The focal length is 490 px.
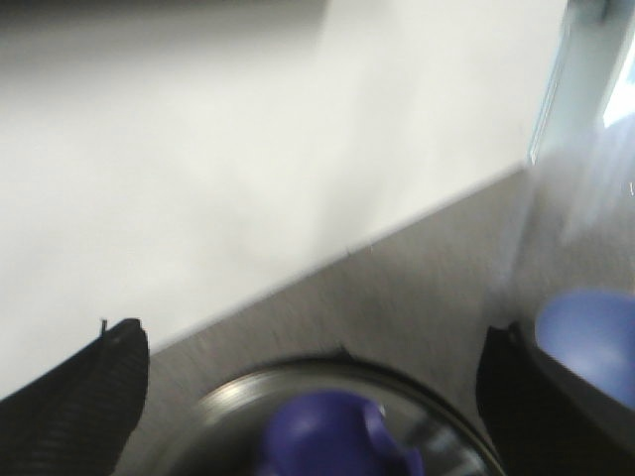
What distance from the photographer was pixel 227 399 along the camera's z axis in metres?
0.259

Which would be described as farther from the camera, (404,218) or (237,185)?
(404,218)

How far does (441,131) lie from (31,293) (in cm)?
44.9

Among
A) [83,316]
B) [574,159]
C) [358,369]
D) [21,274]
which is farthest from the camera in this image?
[574,159]

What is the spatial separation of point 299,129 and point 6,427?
1.280 feet

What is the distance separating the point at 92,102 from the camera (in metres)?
0.320

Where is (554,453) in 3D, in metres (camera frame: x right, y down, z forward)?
(0.040, 0.040, 0.084)

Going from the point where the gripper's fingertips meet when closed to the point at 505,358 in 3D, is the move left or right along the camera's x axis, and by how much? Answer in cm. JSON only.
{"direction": "right", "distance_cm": 3.9}

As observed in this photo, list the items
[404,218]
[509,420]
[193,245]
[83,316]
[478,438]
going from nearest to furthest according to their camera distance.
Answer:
[509,420] → [478,438] → [83,316] → [193,245] → [404,218]

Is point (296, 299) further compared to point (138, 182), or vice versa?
point (296, 299)

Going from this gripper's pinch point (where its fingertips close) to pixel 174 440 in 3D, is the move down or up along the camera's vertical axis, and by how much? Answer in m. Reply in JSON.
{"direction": "down", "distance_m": 0.077}

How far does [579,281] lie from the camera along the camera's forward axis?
554mm

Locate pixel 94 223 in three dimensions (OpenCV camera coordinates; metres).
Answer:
(-0.162, 0.004, 0.357)

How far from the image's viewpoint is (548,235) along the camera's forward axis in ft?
2.046

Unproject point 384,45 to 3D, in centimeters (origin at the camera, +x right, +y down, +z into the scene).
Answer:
(6.3, -16.3, 46.3)

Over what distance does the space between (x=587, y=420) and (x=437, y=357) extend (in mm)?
405

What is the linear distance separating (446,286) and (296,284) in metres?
0.167

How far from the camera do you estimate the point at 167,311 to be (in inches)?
17.29

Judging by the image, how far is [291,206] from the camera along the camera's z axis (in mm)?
480

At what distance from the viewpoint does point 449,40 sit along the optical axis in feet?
1.702

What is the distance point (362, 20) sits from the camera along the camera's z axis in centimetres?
43.3

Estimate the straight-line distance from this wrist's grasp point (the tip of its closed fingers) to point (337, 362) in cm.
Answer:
16.9

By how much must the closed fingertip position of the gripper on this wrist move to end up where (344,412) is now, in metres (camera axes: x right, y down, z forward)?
(0.011, 0.046, 0.084)

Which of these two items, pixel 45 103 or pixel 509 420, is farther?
pixel 45 103

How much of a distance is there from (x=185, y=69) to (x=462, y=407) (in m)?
0.351

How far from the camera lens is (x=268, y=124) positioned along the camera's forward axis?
417 millimetres

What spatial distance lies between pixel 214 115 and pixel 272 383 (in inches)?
8.32
